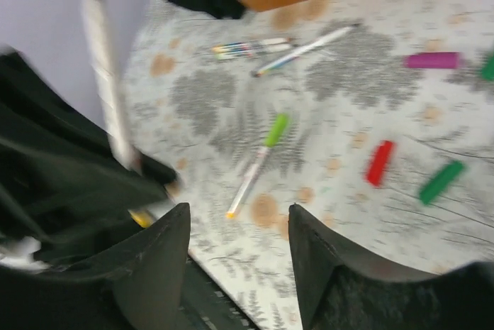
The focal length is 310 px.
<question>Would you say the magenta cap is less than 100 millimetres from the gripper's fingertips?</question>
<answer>No.</answer>
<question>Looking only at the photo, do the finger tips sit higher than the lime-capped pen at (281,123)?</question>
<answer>No.</answer>
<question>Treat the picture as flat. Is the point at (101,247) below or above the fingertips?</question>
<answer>Below.</answer>
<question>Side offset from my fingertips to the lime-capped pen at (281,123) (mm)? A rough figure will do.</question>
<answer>45 millimetres to the right.</answer>
